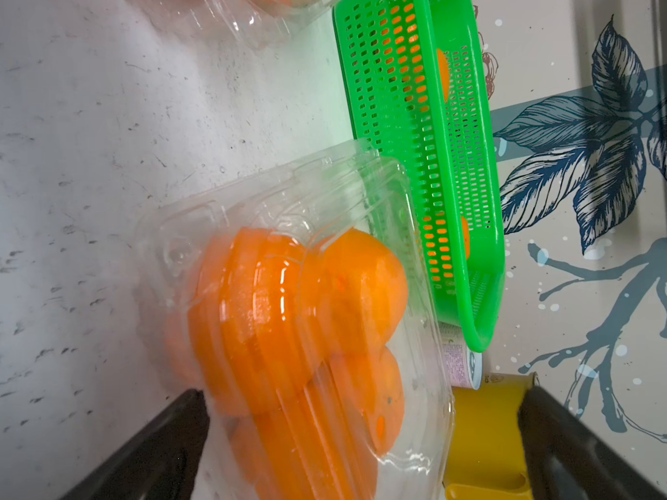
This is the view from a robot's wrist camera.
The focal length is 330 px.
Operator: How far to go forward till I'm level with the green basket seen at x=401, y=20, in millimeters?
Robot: Approximately 237 millimeters.
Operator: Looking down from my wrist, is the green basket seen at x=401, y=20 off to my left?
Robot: Nope.
